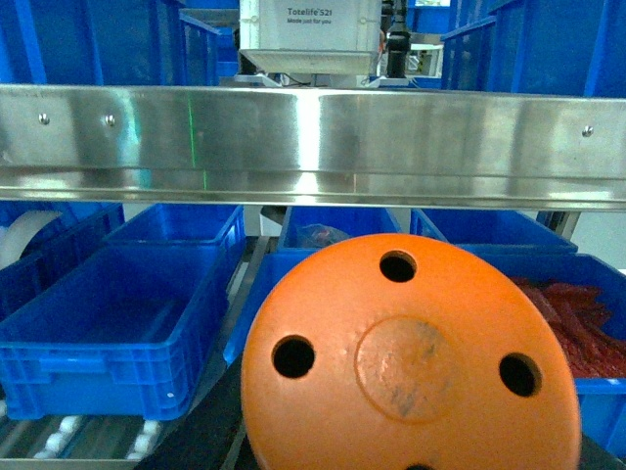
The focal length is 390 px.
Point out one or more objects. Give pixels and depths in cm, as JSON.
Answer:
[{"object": "round orange holed cap", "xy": [411, 363], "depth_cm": 7.4}]

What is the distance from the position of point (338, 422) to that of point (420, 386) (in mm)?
16

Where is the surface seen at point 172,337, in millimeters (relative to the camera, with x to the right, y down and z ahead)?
(-242, 152, 644)

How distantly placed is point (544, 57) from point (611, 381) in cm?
48.7

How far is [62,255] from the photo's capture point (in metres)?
1.074

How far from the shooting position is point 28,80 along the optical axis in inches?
15.31

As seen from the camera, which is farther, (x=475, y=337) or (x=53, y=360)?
(x=53, y=360)

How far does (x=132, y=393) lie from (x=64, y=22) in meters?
0.551

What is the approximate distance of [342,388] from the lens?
7.3 centimetres

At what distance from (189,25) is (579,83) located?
799 mm

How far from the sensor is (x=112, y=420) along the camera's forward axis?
0.709 meters

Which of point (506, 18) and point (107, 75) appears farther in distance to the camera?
point (506, 18)

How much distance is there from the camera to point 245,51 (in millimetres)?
935

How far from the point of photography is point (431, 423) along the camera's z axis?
0.070 meters

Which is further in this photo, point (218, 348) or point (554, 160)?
point (218, 348)

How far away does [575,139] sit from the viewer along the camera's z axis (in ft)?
1.114

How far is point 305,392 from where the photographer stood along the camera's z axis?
2.90 inches

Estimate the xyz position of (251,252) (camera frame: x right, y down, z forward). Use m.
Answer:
(-0.234, 0.026, 1.351)
